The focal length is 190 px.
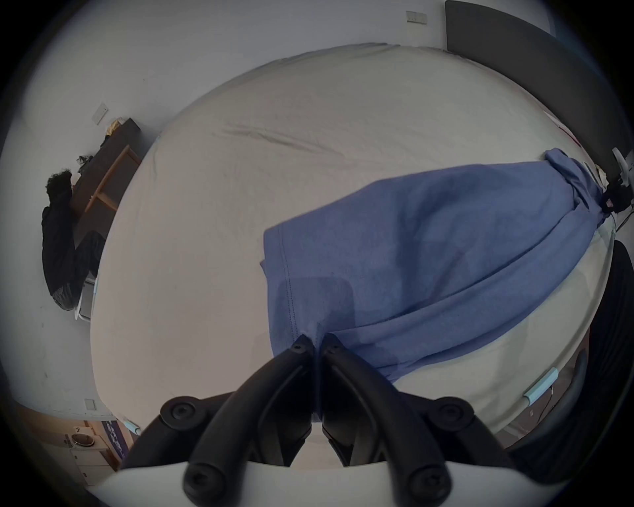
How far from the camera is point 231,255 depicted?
18.9 centimetres

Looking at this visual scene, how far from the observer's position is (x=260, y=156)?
24.7cm

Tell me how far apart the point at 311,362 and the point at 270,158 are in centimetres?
25.4

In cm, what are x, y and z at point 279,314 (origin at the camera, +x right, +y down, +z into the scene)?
(-2.9, 4.7, 14.0)

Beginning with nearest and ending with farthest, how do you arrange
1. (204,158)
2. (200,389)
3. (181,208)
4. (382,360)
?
1. (382,360)
2. (200,389)
3. (181,208)
4. (204,158)

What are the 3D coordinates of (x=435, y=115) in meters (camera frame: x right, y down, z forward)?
(0.198, -0.234, 0.216)

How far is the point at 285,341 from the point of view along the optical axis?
0.13 m

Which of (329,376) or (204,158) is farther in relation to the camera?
(204,158)

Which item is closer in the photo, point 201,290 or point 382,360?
point 382,360

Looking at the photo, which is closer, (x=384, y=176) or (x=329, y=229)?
(x=329, y=229)

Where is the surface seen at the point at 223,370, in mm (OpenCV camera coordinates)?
(-90, 111, 142)

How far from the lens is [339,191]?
18.9 centimetres

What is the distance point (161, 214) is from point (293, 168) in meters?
0.27

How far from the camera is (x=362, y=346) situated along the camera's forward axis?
11.9 centimetres

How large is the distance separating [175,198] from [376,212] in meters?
0.34

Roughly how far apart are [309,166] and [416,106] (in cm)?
24.4

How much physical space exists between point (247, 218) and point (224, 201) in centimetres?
5.7

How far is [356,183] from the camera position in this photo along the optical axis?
0.19 meters

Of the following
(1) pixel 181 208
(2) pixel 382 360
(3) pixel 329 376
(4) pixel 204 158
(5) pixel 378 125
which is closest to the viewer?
(3) pixel 329 376

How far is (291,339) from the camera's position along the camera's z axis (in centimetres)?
12.9

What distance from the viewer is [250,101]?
15.34 inches

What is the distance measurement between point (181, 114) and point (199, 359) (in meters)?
1.23

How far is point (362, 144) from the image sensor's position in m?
0.21
